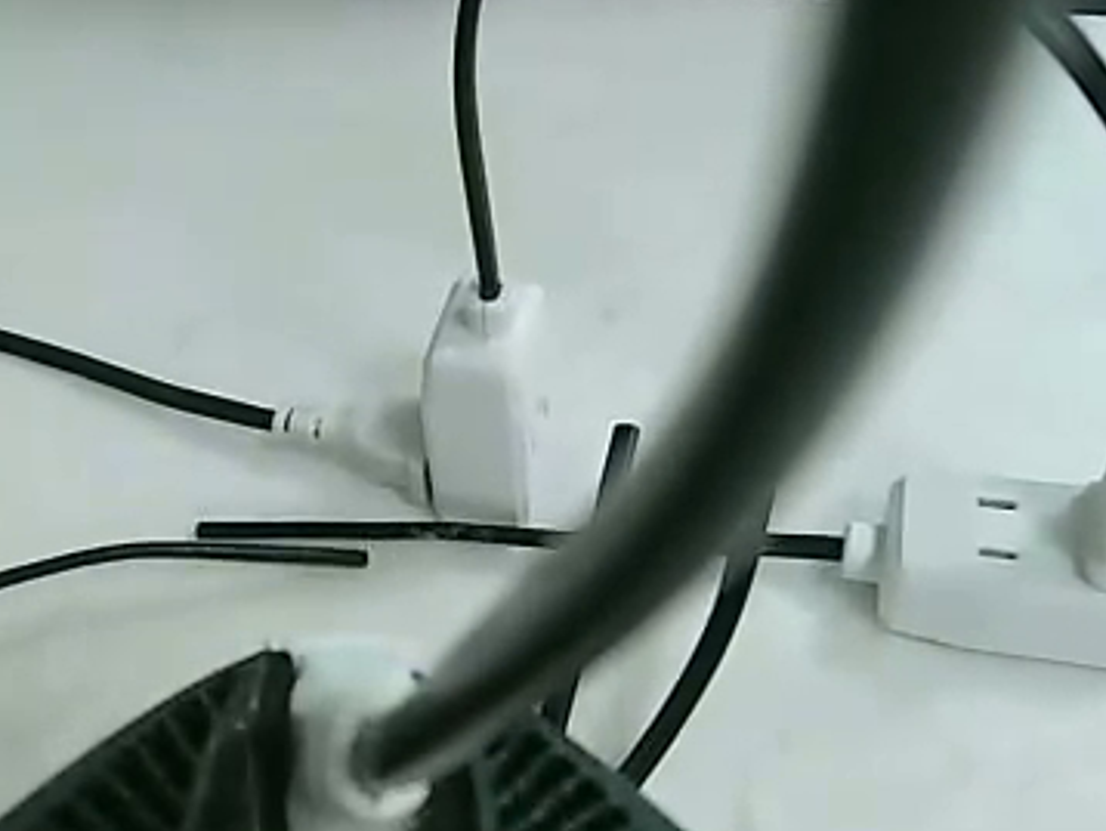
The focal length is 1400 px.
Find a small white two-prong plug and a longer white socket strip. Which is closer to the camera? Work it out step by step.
Small white two-prong plug: at (332, 829), depth ≈ 12.2 cm
Longer white socket strip: at (990, 569), depth ≈ 25.3 cm
Compare the depths: 12.2 < 25.3
Closer to the camera: small white two-prong plug
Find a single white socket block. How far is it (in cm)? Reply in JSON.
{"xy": [480, 406], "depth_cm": 26.4}
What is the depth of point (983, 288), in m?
0.322
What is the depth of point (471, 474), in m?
0.281
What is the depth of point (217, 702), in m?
0.126
